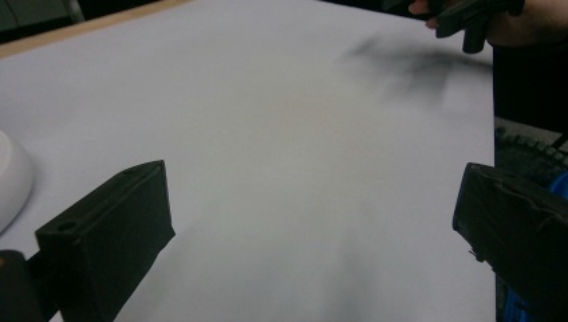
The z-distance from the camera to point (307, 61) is 370 millimetres.
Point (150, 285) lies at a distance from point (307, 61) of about 307 millimetres.
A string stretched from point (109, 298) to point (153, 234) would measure 20 millimetres.
